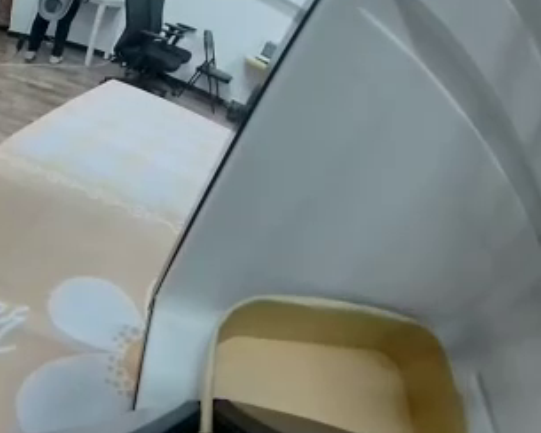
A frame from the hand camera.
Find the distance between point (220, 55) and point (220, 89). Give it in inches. Around 15.4 inches, point to point.
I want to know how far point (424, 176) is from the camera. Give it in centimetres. Estimated at 12.0 centimetres.
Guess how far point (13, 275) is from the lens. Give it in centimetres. It's roughly 14.7 centimetres from the lens.
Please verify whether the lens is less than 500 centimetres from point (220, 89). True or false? true
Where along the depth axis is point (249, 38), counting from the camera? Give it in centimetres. 289.1 centimetres or so.
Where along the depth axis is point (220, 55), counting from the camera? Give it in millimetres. Somewhere near 2963 millimetres.
